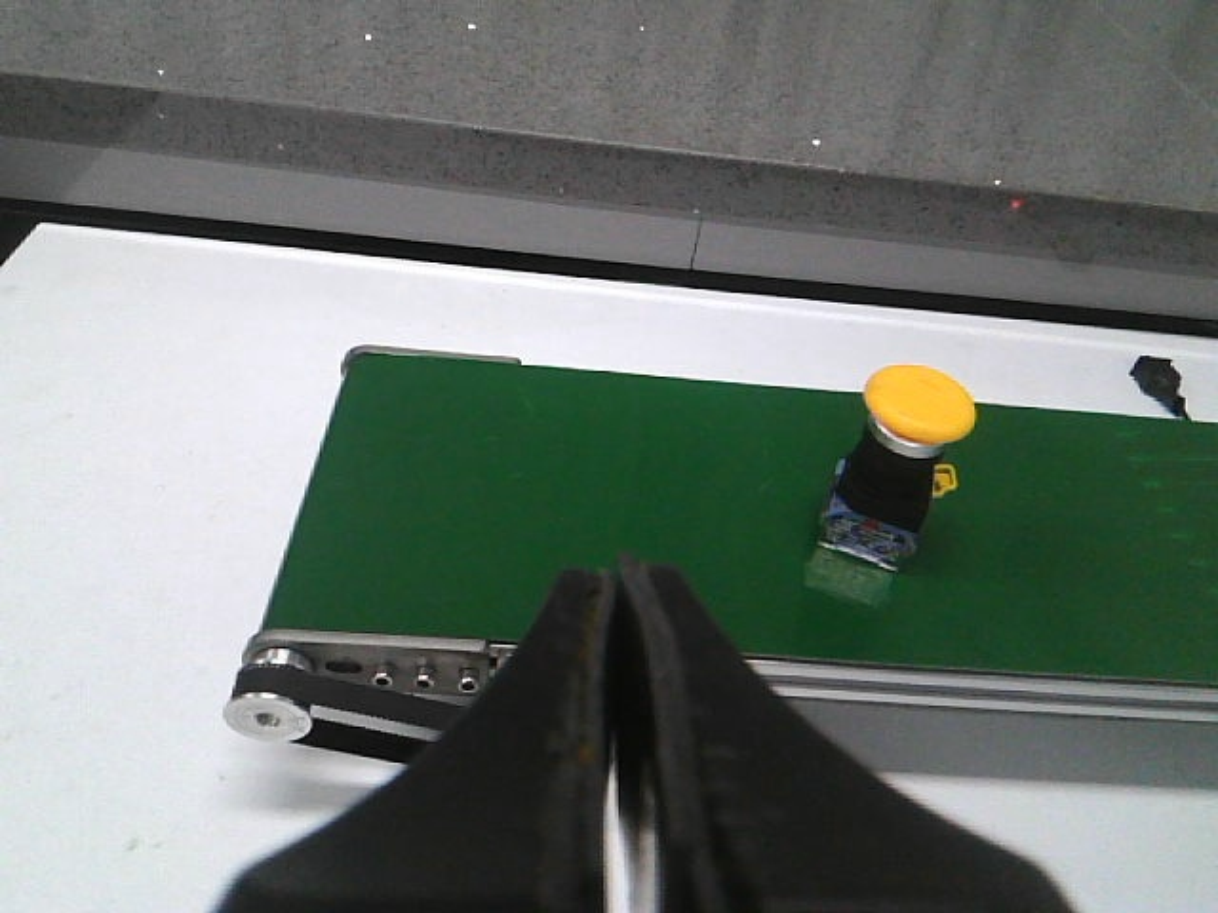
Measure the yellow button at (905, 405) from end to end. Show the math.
Actual size ≈ 3.7 cm
Endpoints: (866, 405), (973, 405)
Size in the image = 973 - 866 = 107 px
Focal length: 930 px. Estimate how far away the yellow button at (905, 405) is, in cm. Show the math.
Distance from the camera = focal length × actual size / size in the image = 930 × 3.7 / 107 = 32.2 cm
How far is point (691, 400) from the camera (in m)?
0.426
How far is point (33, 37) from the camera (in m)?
0.563
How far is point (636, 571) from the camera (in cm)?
11.9
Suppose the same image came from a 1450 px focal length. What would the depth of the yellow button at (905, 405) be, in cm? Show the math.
Distance from the camera = focal length × actual size / size in the image = 1450 × 3.7 / 107 = 50.1 cm
